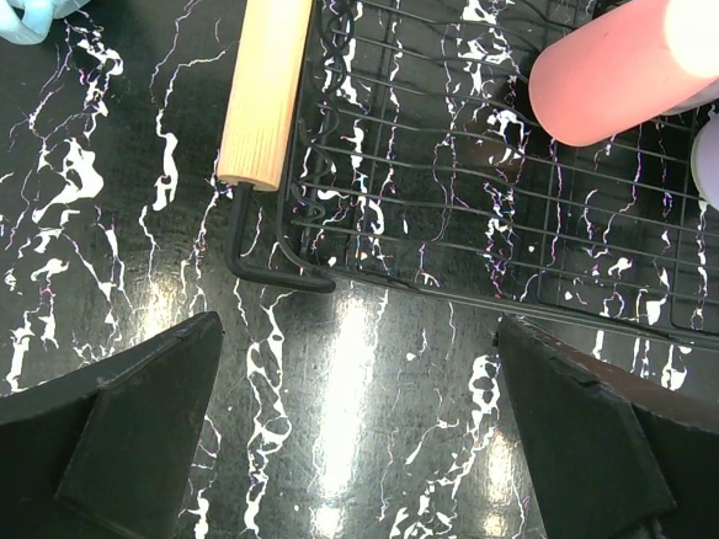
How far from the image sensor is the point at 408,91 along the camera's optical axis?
13.74 inches

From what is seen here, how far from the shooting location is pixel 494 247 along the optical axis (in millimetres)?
362

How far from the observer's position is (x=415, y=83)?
351 millimetres

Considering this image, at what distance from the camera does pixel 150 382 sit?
0.10 meters

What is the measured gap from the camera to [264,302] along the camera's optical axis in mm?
332

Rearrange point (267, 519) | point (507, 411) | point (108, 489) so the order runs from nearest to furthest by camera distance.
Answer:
point (108, 489) → point (267, 519) → point (507, 411)

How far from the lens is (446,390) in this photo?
1.169 ft

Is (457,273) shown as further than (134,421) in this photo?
Yes

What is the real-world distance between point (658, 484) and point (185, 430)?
101 mm

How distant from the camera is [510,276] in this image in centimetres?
36.5

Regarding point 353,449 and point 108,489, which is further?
point 353,449

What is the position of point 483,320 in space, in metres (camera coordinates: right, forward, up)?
(0.094, 0.361, -0.039)

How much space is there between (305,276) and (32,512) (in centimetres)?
27.2

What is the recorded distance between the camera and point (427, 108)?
1.158 feet

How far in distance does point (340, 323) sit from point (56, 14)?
26.3 cm

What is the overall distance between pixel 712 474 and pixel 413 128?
31.8 cm

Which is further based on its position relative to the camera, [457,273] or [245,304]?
[457,273]

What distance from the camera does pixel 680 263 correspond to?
393mm

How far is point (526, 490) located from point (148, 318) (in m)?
0.31

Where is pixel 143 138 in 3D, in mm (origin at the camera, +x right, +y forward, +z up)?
(-143, 318, 87)

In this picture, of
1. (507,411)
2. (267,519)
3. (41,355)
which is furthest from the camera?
(507,411)

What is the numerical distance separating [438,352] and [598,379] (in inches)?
10.47

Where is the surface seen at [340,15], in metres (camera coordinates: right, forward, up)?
(-0.013, 0.337, 0.180)
